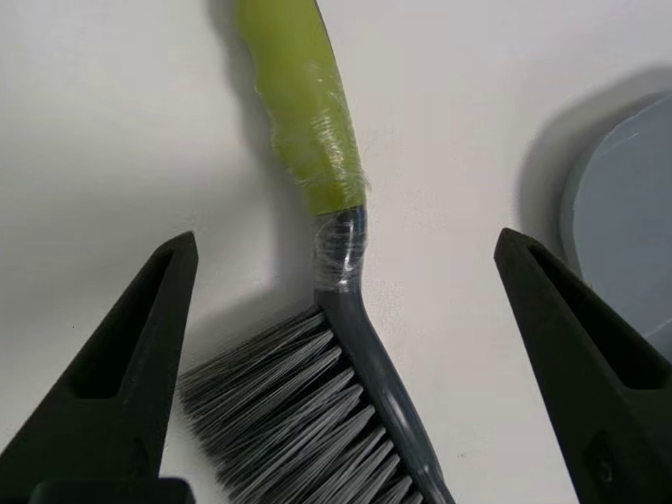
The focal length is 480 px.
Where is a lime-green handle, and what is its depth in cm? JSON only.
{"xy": [281, 26], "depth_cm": 15.9}
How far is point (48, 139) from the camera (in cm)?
16.9
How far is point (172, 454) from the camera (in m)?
0.194
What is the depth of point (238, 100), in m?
0.185
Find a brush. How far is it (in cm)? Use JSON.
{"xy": [307, 425], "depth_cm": 18.5}
